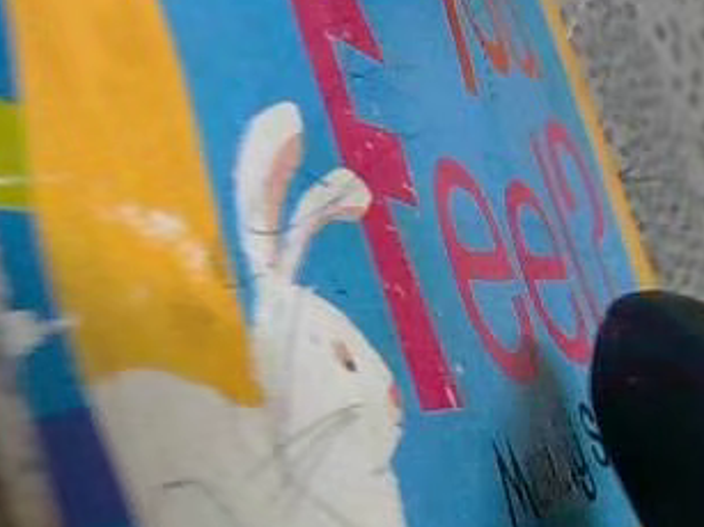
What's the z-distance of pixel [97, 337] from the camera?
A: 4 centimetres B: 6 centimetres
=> B
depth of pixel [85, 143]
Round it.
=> 6 centimetres
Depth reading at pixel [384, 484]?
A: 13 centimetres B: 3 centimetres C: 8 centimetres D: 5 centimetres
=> C
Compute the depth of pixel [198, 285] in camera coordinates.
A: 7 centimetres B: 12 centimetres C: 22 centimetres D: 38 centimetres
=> A
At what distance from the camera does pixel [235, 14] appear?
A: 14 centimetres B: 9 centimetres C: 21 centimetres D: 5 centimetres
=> B
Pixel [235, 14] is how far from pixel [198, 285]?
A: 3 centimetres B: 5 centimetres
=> A
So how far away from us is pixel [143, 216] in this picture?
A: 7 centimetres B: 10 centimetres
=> A
